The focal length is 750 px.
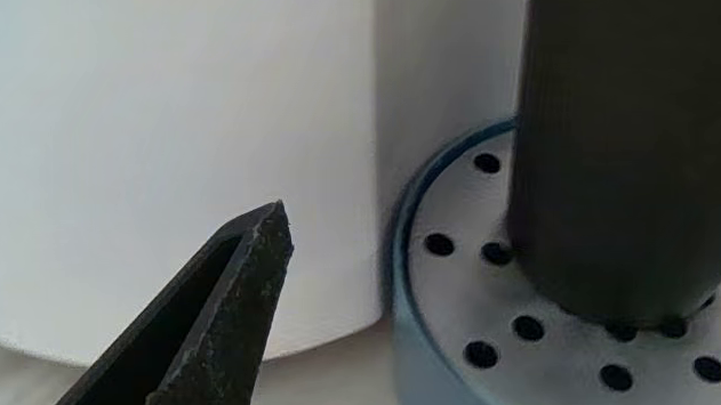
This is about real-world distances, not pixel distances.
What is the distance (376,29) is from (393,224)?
62mm

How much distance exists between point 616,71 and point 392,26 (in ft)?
0.168

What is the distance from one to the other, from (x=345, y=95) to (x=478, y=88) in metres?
0.063

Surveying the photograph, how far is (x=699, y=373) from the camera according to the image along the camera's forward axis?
166 mm

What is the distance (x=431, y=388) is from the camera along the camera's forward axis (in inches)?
7.03

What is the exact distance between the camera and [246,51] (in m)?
0.141

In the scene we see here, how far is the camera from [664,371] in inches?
6.58

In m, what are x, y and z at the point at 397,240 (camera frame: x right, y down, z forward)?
(0.010, 0.010, 0.192)

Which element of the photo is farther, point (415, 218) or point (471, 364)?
point (415, 218)

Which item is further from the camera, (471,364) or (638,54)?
(471,364)

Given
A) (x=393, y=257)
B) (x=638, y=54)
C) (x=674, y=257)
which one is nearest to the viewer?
(x=638, y=54)

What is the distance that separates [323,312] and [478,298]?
0.044 metres

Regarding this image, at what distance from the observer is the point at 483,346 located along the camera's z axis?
6.82 inches

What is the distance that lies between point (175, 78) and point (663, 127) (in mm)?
86

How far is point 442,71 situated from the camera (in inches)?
7.19

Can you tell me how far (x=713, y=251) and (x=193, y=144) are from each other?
0.354 feet

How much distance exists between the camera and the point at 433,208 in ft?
0.662

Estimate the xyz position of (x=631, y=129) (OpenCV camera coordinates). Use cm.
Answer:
(4.7, -1.3, 12.4)

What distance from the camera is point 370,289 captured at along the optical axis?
0.203 meters

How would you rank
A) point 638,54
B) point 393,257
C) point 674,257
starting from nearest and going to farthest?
point 638,54
point 674,257
point 393,257

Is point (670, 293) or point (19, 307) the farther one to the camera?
point (19, 307)

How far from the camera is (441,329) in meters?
0.175

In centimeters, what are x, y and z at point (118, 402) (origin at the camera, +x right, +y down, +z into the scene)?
(-2.8, 2.3, 9.1)
